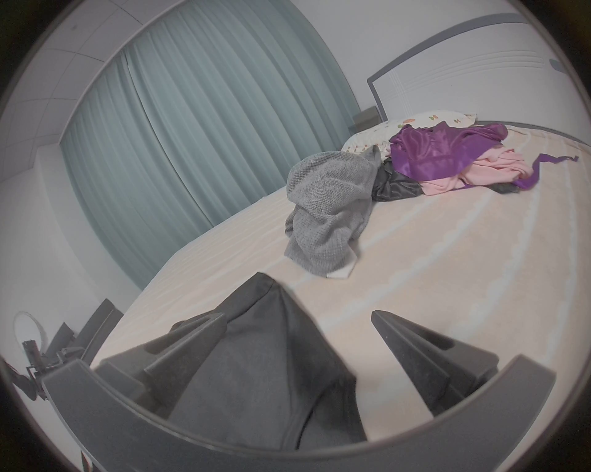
What's the depth to the spot at pixel <239, 152>? No need to be exact. Answer in a sentence.
The depth is 119 centimetres.
Say the depth of the spot at pixel <252, 239>. No need to be exact. Tell me briefly.
Approximately 44 centimetres.
Camera-wise, the spot at pixel <327, 371> or the spot at pixel <164, 228>, which is closer? Answer in a sentence.
The spot at pixel <327, 371> is in front.
